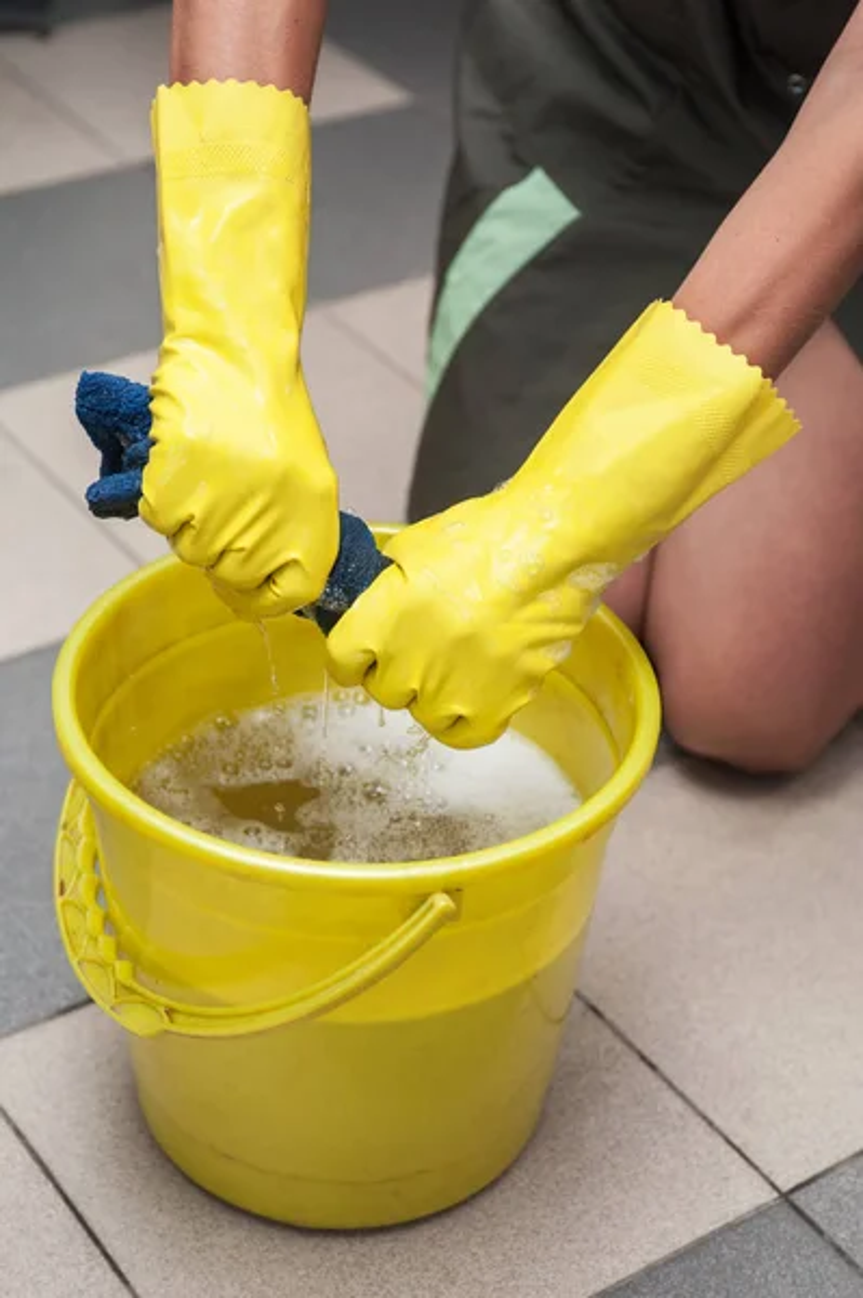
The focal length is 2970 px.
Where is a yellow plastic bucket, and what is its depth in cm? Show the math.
Pixel: (321, 955)
Edges: (94, 611), (502, 1169)
Span in pixels = √((502 − 94)² + (1169 − 611)²) = 691 px
Physical span ≈ 34.4 cm
Distance = focal length × physical span / span in pixels = 2970 × 34.4 / 691 = 147.9 cm
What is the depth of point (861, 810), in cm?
187.1
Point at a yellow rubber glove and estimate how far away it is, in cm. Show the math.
Pixel: (236, 351)
Edges: (223, 83), (254, 615)
Span in pixels = √((254 − 223)² + (615 − 83)²) = 533 px
Physical span ≈ 25.6 cm
Distance = focal length × physical span / span in pixels = 2970 × 25.6 / 533 = 142.6 cm
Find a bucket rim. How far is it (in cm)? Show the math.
Pixel: (347, 870)
Edges: (65, 758), (623, 805)
Span in pixels = √((623 − 65)² + (805 − 758)²) = 560 px
Physical span ≈ 26.0 cm
Distance = focal length × physical span / span in pixels = 2970 × 26.0 / 560 = 137.9 cm
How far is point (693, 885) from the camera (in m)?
1.798
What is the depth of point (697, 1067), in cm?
167.5
